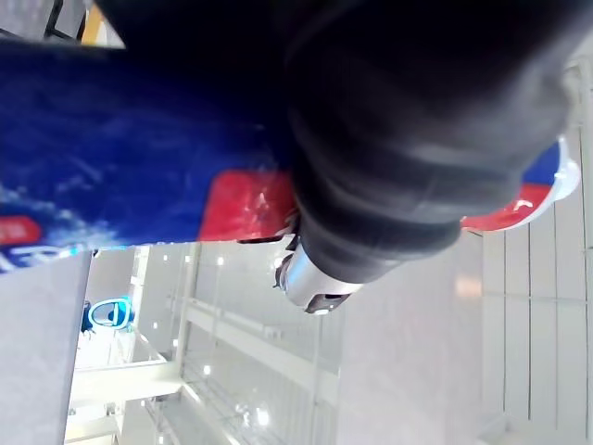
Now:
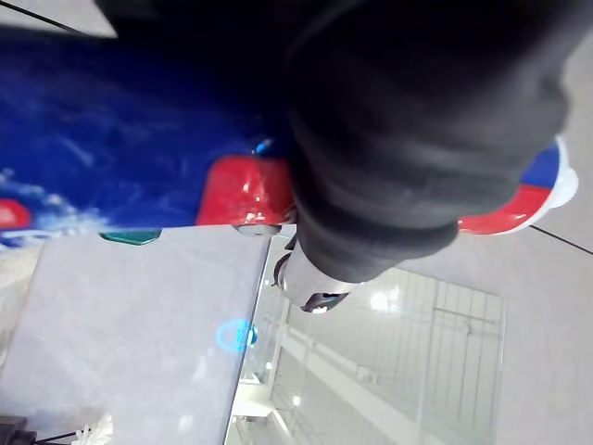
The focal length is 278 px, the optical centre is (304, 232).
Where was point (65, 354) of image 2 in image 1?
out of view
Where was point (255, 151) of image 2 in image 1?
moved
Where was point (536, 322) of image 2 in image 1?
hidden
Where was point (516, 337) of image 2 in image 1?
hidden
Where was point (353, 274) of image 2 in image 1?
on the gripper
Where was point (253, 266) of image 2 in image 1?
hidden
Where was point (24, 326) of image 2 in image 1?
out of view
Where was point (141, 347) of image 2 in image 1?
out of view
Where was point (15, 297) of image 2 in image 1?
out of view
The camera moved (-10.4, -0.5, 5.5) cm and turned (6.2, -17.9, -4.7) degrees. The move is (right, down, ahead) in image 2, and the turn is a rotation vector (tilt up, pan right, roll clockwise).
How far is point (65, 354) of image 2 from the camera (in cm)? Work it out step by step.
Same point in image 1: out of view, so can't triangulate
Depth ≈ 34.1 cm
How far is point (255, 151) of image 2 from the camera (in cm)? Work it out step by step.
Same point in image 1: it moved, so can't triangulate
Depth ≈ 5.8 cm
